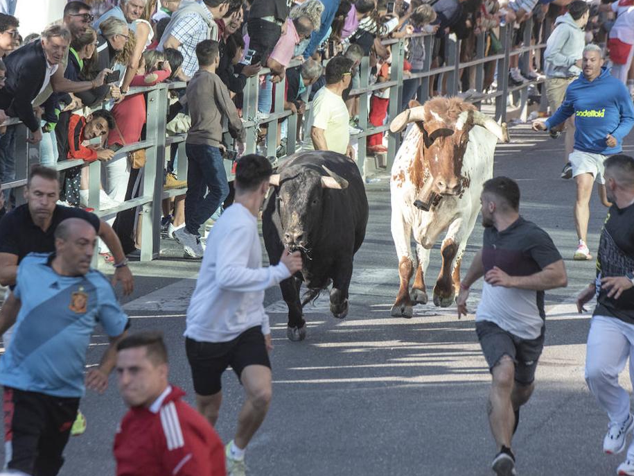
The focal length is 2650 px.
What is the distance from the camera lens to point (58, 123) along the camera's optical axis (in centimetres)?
2298

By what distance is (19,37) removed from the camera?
21659 millimetres

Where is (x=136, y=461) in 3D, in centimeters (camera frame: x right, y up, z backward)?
(-65, -80, -954)

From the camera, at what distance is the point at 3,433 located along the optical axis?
1598 cm

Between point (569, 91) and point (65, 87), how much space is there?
638 centimetres

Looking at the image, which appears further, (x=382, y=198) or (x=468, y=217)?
(x=382, y=198)

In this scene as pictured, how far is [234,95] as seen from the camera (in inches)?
1113

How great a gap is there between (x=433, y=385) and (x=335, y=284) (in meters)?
2.69

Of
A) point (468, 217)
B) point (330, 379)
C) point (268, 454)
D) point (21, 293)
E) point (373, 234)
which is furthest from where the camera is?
point (373, 234)

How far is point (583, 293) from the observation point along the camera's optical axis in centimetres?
1578

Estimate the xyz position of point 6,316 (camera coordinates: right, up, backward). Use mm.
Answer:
(-1512, -383, -12946)

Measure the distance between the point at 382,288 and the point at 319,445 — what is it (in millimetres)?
8537

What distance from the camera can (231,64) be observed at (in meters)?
27.4

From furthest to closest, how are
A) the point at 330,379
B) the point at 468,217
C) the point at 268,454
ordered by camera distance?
the point at 468,217 > the point at 330,379 > the point at 268,454

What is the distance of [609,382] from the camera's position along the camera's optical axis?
14.9 metres

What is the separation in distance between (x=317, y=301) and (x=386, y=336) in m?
2.53

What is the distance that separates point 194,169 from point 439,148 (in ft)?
14.2

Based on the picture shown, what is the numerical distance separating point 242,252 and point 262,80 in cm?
1643

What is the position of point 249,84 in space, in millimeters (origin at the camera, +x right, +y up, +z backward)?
(-737, 1665, -28813)

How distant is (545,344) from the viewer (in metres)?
20.7

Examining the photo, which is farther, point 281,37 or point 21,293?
point 281,37

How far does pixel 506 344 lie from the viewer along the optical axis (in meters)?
14.5

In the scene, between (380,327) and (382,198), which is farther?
(382,198)
